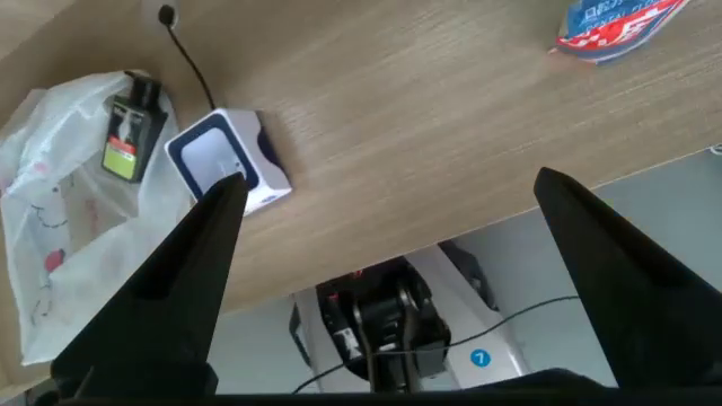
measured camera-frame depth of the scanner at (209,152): 40.7 centimetres
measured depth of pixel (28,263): 44.6 centimetres
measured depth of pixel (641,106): 34.7 centimetres
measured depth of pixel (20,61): 53.4 centimetres
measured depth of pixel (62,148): 46.3 centimetres
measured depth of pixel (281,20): 43.1 centimetres
